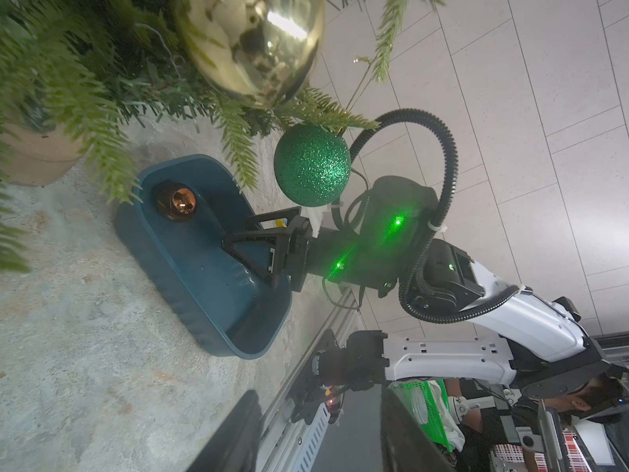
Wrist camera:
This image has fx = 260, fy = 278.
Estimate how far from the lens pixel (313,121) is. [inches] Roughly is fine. 7 in or so.
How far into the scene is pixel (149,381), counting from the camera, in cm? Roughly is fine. Estimated at 27 cm.
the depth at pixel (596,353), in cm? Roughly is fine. Depth: 31 cm.
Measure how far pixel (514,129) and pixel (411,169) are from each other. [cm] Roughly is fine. About 22 cm, straight-line.
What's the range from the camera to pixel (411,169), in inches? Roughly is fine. That's 26 in.
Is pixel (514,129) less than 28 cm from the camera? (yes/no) No.
